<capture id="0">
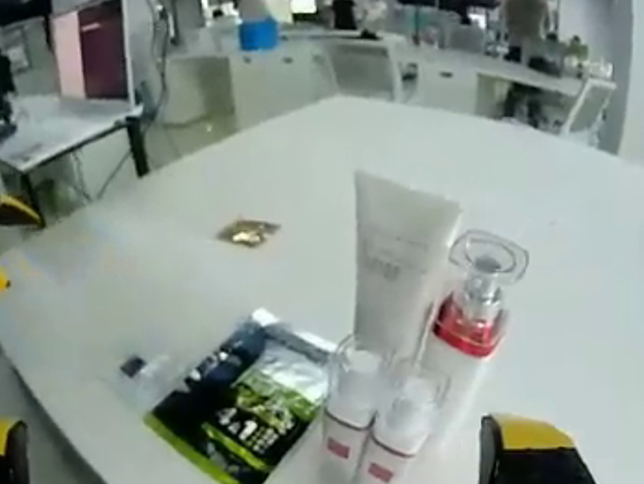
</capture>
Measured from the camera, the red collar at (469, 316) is 19 centimetres away.
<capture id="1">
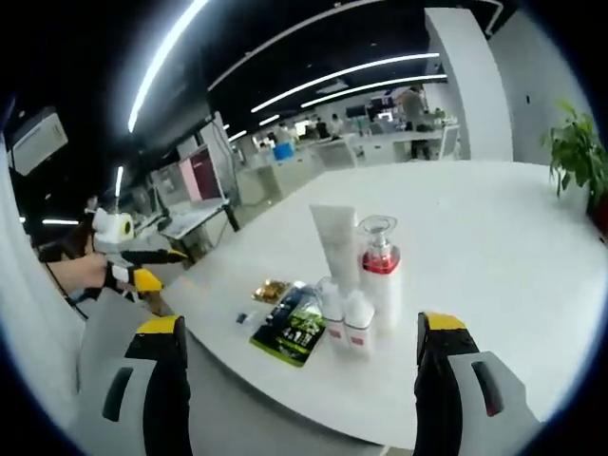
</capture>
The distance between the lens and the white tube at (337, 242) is 22 centimetres.
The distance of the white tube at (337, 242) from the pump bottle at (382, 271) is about 6 centimetres.
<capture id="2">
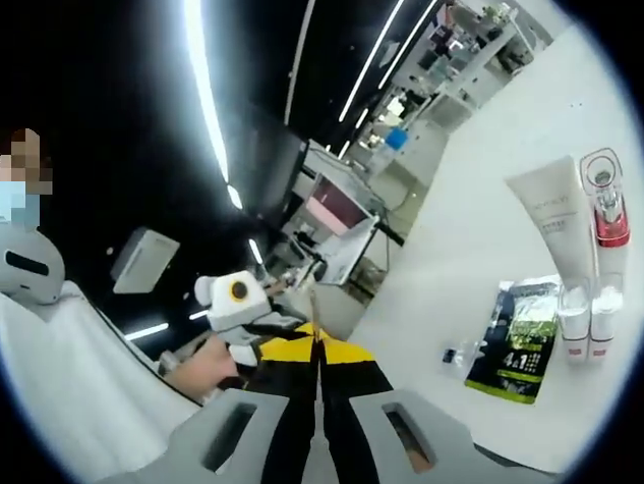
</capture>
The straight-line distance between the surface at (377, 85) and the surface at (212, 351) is 556 centimetres.
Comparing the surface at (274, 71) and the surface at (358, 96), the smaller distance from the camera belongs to the surface at (274, 71).
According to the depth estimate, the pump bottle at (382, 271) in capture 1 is 19 centimetres from the camera.
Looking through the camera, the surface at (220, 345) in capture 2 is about 23 centimetres away.
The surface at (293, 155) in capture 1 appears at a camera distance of 314 centimetres.
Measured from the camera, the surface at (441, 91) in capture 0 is 223 centimetres away.
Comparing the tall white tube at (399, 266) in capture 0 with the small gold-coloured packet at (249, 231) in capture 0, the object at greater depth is the small gold-coloured packet.
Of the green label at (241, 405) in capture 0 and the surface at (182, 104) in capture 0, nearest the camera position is the green label at (241, 405) in capture 0.
